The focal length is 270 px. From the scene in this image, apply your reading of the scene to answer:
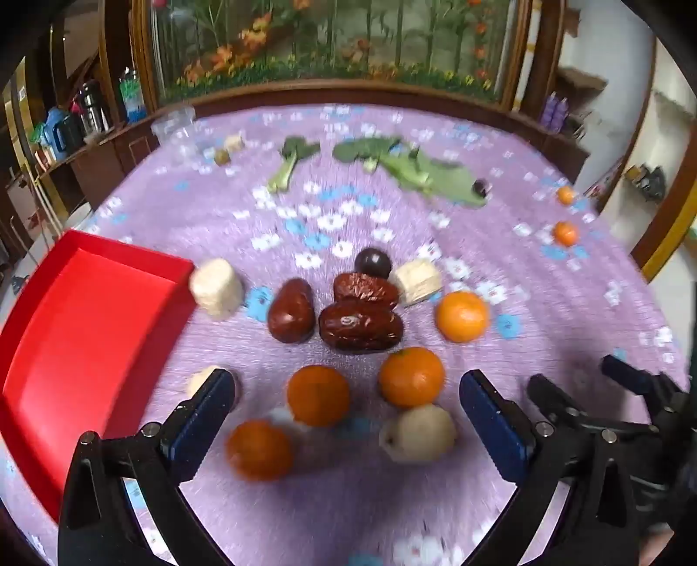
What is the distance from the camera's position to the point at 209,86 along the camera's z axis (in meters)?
0.85

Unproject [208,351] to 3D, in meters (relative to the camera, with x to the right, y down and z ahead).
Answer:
(-0.095, 0.040, 0.162)

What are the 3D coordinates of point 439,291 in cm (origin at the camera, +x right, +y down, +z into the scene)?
(7.1, -0.1, 19.8)

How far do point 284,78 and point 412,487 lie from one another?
4.534 feet

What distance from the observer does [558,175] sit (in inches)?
15.65

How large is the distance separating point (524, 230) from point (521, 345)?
16.4 cm

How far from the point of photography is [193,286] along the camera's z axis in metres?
0.16

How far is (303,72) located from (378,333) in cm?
128.5

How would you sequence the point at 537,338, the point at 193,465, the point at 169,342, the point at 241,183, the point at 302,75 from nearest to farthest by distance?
the point at 193,465
the point at 169,342
the point at 537,338
the point at 241,183
the point at 302,75

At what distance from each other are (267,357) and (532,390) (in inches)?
6.84

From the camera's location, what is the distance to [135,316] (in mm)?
167

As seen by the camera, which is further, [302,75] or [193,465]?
[302,75]

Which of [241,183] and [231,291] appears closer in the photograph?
[231,291]

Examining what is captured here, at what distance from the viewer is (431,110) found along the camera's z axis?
39.82 inches

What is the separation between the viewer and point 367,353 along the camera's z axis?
16.3 cm

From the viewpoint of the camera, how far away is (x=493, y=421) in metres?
0.07

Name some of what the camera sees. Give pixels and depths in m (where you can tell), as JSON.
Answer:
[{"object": "dark plum", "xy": [373, 262], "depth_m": 0.190}, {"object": "clear plastic cup", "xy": [175, 125]}, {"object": "red tray", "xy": [87, 331]}, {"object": "pale peeled fruit", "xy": [418, 432], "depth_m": 0.115}]

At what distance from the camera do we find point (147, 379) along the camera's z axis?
0.13 m
